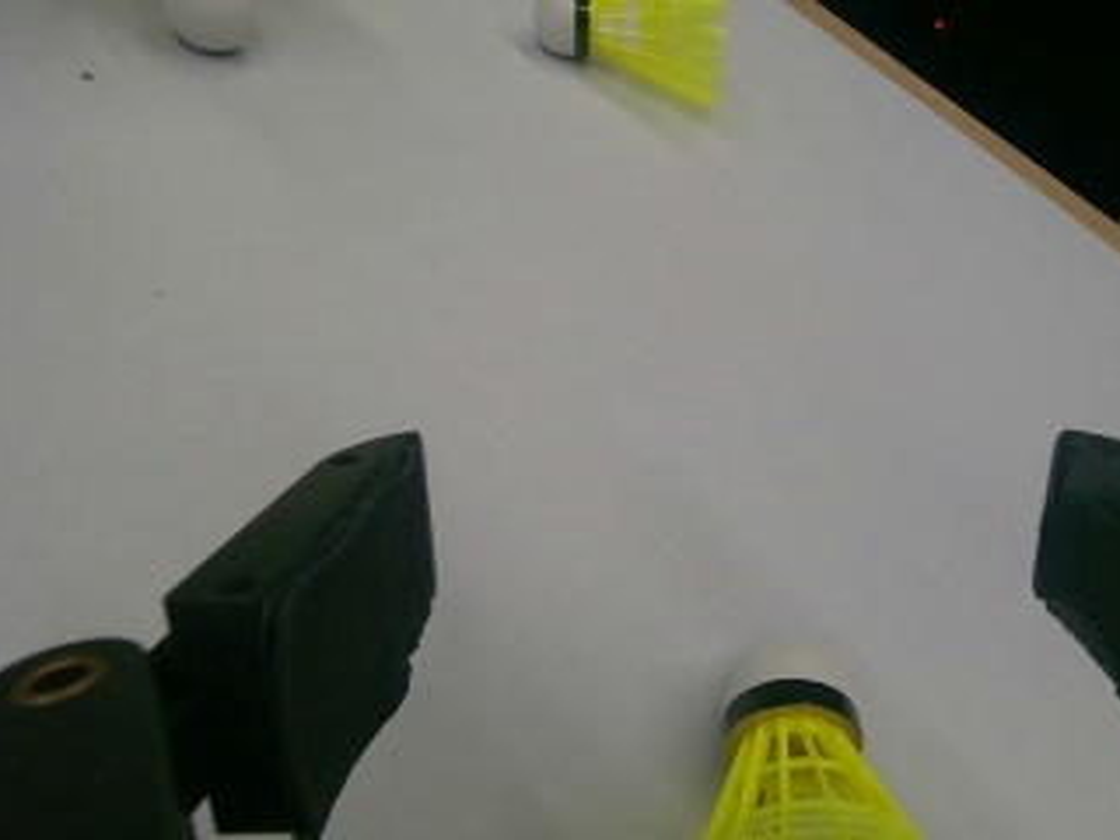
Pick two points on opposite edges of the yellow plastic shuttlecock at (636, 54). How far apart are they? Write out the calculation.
Real span ~ 7.1 cm
Endpoints: (558, 54), (722, 54)
Span in pixels = 722 - 558 = 164 px
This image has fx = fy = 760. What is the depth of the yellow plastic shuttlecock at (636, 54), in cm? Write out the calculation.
Depth = focal length * real span / span in pixels = 760 * 7.1 / 164 = 32.9 cm
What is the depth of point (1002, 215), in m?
0.379
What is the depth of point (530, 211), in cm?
25.1
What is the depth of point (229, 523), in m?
0.152
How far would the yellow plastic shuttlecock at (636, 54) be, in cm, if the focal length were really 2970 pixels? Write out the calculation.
Depth = focal length * real span / span in pixels = 2970 * 7.1 / 164 = 128.6 cm
